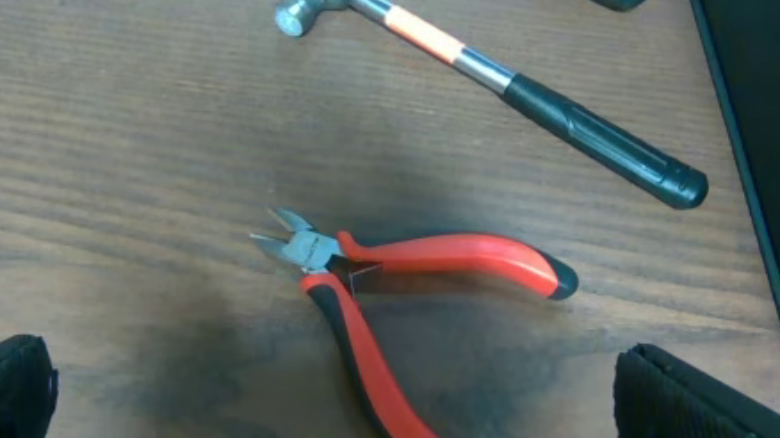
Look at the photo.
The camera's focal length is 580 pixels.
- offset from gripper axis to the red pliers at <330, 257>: left 0.1 in; down 1.5 in
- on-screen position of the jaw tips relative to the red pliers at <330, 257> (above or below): below
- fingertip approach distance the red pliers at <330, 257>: 3.5 in
